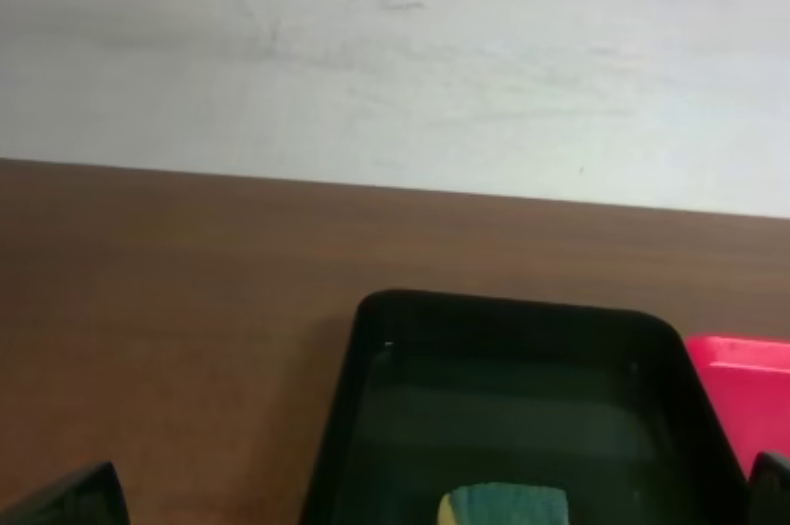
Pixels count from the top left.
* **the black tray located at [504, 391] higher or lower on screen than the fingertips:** higher
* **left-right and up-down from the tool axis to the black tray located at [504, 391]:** right: 0.038 m and down: 0.157 m
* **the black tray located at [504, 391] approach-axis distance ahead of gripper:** 0.232 m
